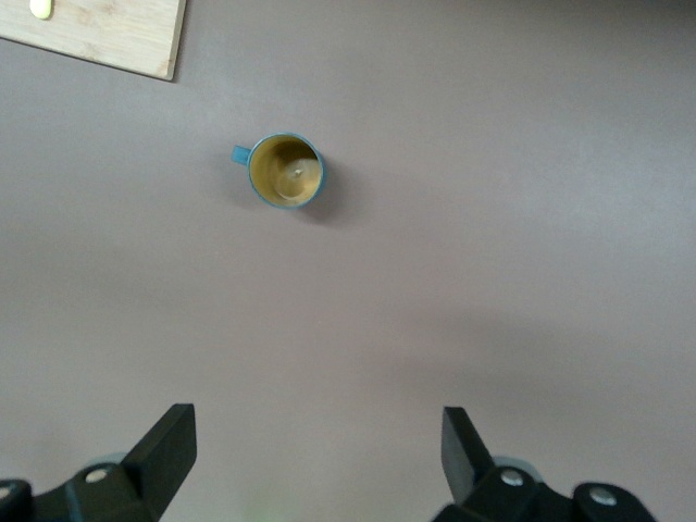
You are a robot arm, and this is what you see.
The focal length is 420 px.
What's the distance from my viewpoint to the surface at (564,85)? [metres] 0.522 m
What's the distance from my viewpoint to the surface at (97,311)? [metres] 0.599 m
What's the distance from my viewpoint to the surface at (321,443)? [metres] 0.625 m
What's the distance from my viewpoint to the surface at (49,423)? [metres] 0.634 m
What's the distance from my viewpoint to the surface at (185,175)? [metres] 0.559 m
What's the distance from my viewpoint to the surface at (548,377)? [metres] 0.594 m
